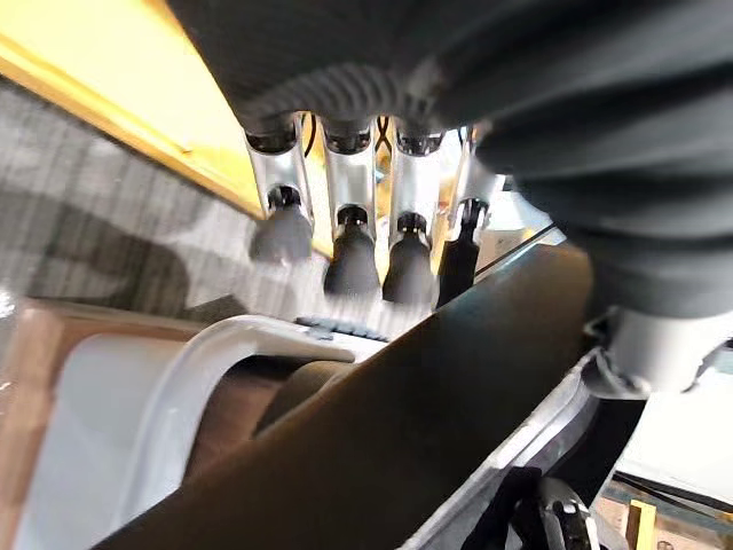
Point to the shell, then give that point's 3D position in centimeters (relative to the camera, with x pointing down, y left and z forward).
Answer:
[401,447], at (3.8, -0.5, 8.1)

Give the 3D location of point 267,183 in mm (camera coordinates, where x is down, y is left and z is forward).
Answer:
(-37, 40, 127)

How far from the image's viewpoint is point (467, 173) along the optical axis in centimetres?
11.9

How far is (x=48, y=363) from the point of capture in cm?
39.5

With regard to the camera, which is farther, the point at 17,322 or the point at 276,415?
the point at 17,322

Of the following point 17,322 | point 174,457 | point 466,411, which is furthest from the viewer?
point 17,322

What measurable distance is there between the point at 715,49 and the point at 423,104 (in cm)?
4.4

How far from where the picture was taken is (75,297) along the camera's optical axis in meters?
0.513

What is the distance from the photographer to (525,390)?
84 mm

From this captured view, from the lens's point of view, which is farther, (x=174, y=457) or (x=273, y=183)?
(x=174, y=457)

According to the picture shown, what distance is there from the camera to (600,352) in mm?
84

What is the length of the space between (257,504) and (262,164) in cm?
10.3

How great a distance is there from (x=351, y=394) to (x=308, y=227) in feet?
0.239

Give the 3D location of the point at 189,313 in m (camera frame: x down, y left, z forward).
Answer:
(0.054, 0.360, 0.662)

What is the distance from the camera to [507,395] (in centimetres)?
8.5

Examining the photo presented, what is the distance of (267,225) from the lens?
0.423ft

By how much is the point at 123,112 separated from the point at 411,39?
0.494 m

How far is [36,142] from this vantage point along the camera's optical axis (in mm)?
465
